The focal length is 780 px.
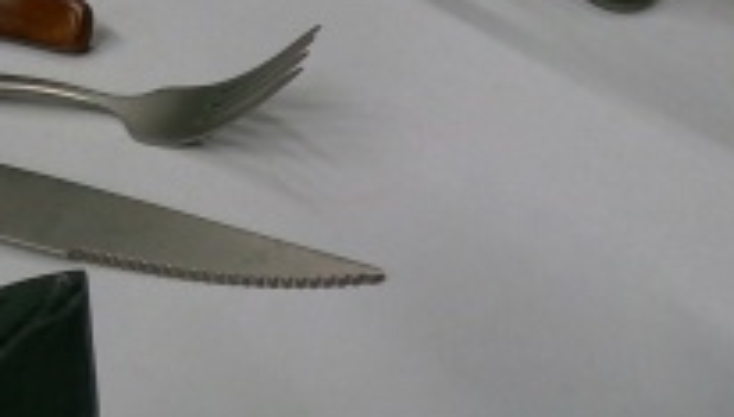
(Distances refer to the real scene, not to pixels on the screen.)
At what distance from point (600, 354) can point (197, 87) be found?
0.416 ft

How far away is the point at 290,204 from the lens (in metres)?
0.184

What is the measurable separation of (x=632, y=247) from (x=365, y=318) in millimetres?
59

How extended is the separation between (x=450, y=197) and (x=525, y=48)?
61 millimetres

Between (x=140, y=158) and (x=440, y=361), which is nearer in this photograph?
(x=440, y=361)

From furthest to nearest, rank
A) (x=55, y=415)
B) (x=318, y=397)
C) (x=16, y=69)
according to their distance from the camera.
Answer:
1. (x=16, y=69)
2. (x=318, y=397)
3. (x=55, y=415)

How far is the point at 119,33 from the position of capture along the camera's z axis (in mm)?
243

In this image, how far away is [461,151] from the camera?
191mm

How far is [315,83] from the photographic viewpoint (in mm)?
216

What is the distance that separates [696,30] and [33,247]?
18.3cm

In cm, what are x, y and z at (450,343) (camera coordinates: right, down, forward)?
(1.7, 2.7, 15.3)

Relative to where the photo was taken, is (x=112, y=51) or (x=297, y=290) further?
(x=112, y=51)

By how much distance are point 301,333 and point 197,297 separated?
0.026 m

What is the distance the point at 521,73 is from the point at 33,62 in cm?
14.5

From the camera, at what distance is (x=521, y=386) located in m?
0.145

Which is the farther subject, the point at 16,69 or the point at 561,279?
the point at 16,69

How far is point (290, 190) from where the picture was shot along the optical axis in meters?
0.188

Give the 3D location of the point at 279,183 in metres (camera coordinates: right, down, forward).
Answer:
(-0.021, -0.006, 0.190)

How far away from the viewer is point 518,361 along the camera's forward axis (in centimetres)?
14.9

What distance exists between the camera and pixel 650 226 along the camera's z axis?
6.63 inches

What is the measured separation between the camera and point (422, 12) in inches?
9.24

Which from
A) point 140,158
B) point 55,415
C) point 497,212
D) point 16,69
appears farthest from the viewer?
point 16,69

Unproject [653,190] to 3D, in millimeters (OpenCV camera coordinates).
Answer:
(65, -4, 176)
